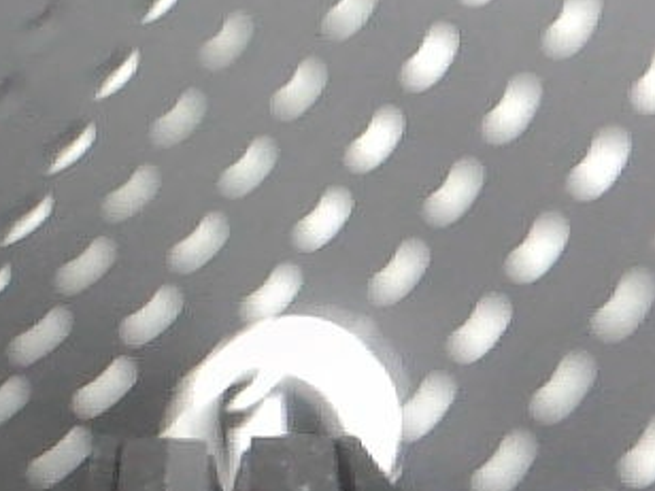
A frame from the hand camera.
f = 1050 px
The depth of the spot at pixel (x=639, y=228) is 163 millimetres.
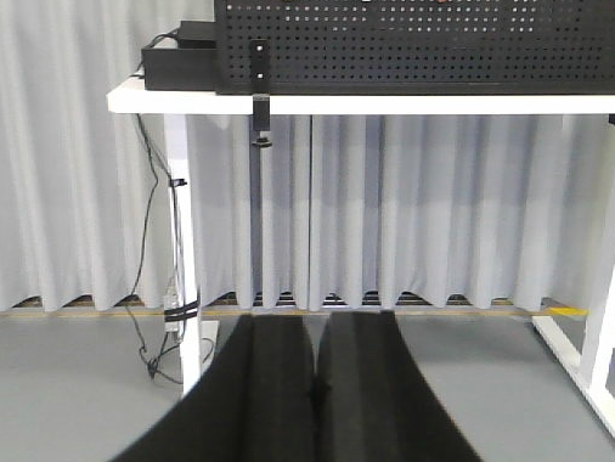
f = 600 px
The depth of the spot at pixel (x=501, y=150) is 1783 millimetres.
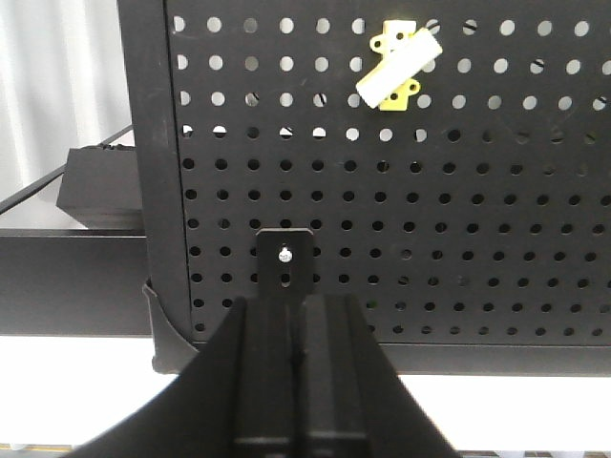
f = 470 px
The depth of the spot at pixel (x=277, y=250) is 245 millimetres.
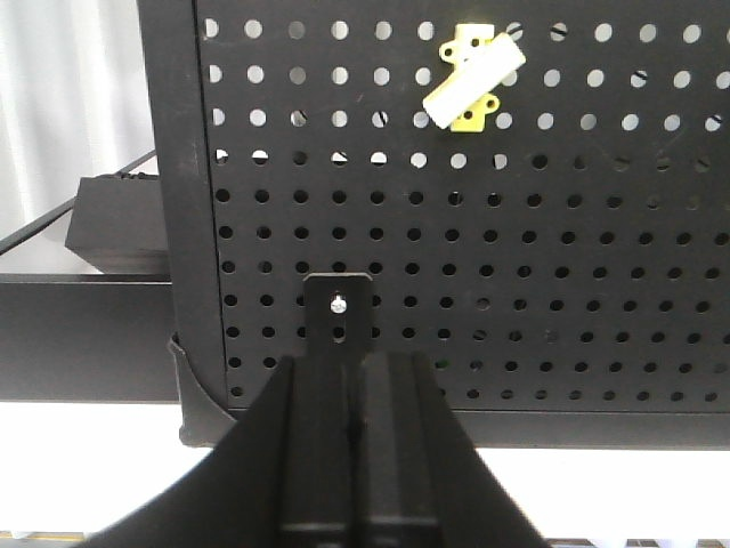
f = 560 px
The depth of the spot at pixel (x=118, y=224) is 292 millimetres.
